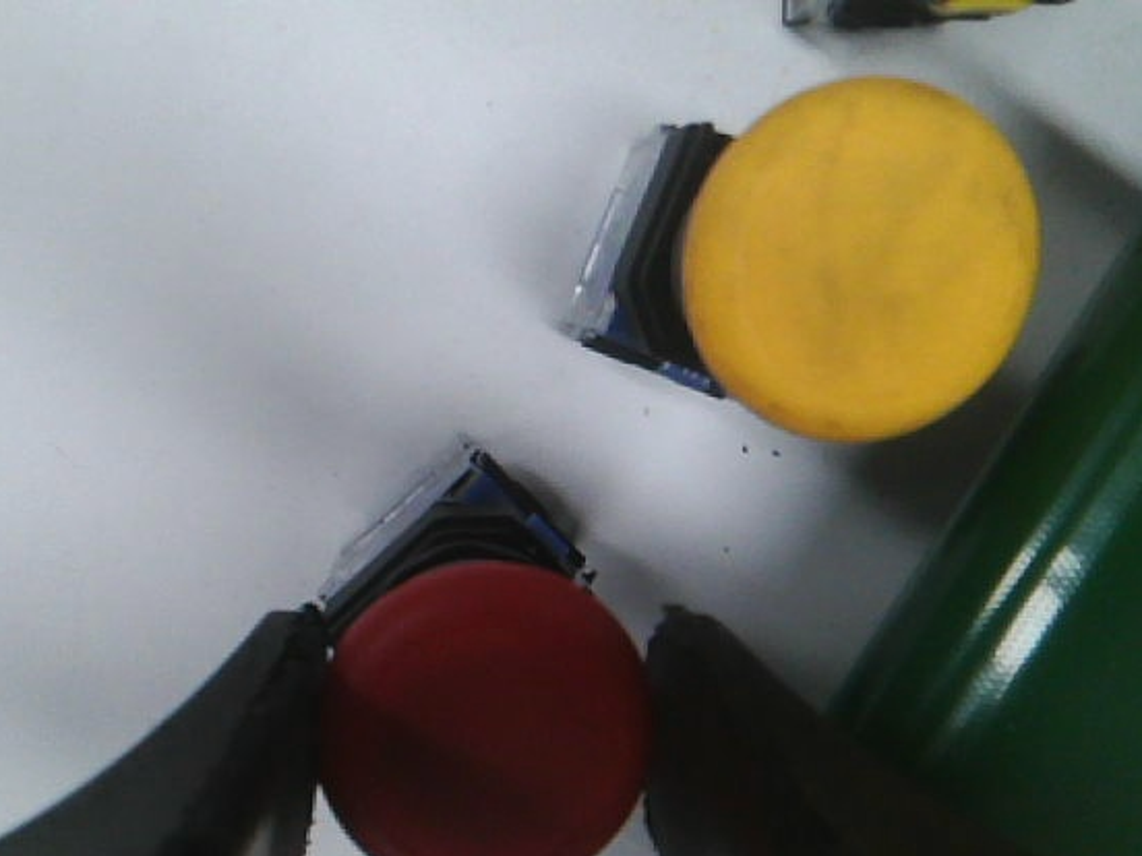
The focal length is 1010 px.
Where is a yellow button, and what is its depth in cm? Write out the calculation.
Pixel: (861, 232)
Endpoints: (778, 423), (943, 94)
Apparent span = sqrt((943 - 778)**2 + (423 - 94)**2) = 368 px
Physical span ~ 3.7 cm
Depth = focal length * physical span / apparent span = 1010 * 3.7 / 368 = 10.2 cm
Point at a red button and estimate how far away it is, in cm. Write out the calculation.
Pixel: (489, 718)
Endpoints: (323, 728), (648, 728)
Apparent span = 648 - 323 = 325 px
Physical span ~ 3.7 cm
Depth = focal length * physical span / apparent span = 1010 * 3.7 / 325 = 11.5 cm
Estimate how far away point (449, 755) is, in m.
0.113
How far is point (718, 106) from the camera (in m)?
0.176
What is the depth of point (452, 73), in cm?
17.0
